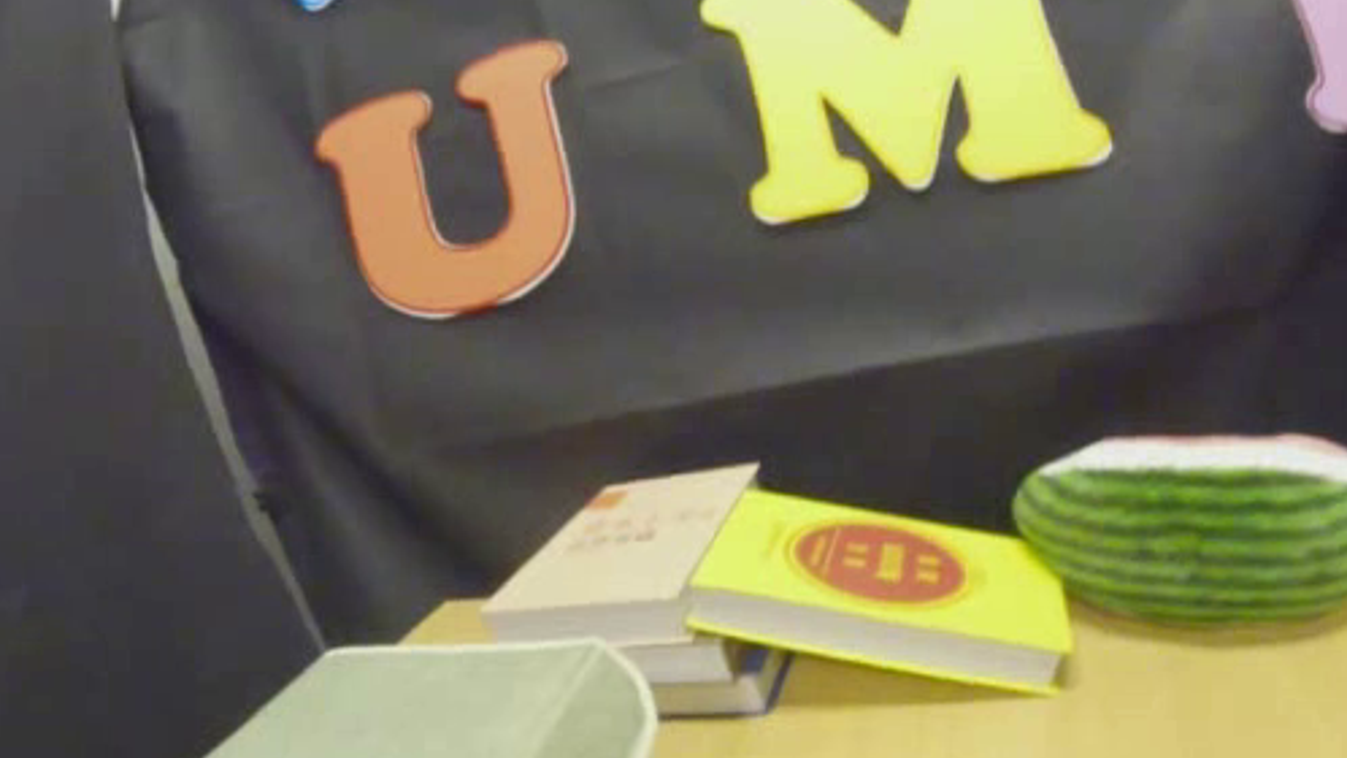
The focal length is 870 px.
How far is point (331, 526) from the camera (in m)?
1.08
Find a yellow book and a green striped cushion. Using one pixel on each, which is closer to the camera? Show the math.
Yellow book: at (829, 580), depth ≈ 59.8 cm
Green striped cushion: at (1188, 526), depth ≈ 53.5 cm
Compare the depths: 53.5 < 59.8
Closer to the camera: green striped cushion
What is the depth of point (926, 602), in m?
0.58
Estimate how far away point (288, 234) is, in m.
0.98
